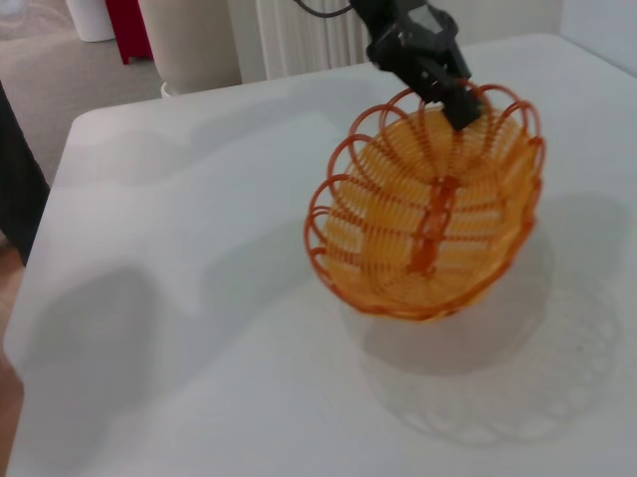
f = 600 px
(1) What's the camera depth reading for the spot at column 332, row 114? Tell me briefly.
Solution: I'd estimate 637 mm.
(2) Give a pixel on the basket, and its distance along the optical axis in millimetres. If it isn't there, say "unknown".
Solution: column 428, row 214, 415 mm
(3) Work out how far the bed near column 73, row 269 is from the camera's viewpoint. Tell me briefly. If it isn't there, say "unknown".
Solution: unknown
